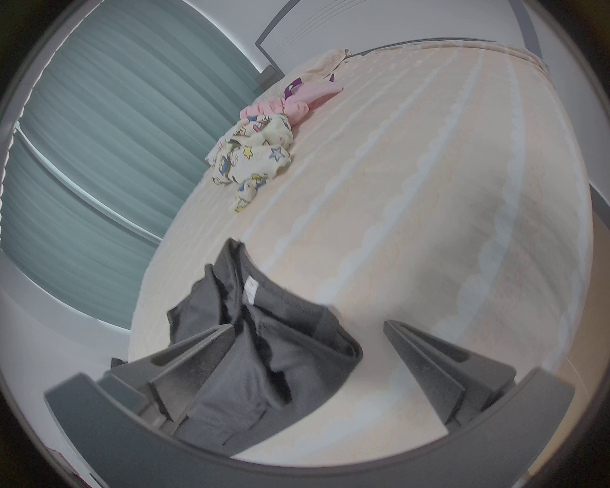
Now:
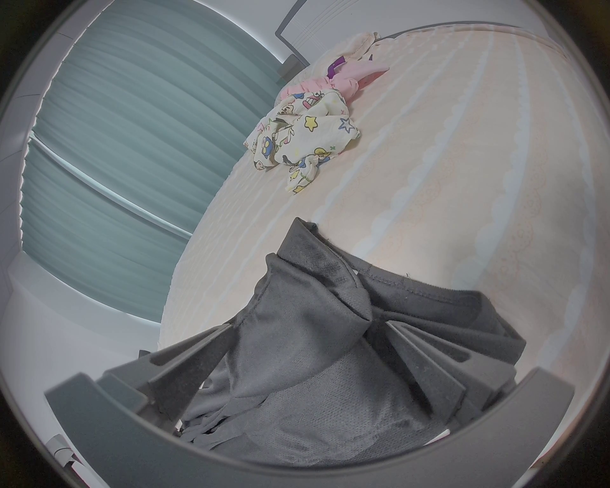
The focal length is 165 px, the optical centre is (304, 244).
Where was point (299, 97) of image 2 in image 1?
[253, 119]
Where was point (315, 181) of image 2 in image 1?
[252, 202]
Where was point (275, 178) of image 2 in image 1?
[229, 194]
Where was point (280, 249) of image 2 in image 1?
[215, 263]
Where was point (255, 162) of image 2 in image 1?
[214, 178]
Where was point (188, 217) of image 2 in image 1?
[160, 222]
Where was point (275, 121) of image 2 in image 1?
[230, 142]
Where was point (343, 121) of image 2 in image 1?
[273, 151]
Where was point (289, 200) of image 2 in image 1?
[232, 218]
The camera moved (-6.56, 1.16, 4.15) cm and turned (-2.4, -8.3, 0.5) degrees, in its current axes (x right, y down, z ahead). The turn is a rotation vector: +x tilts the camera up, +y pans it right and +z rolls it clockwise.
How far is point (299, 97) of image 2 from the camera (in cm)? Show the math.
In image 1: (253, 119)
Lens distortion: too large to triangulate
Depth ≈ 27.4 cm
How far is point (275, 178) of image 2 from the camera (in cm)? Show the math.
In image 1: (229, 194)
Lens distortion: too large to triangulate
Depth ≈ 34.9 cm
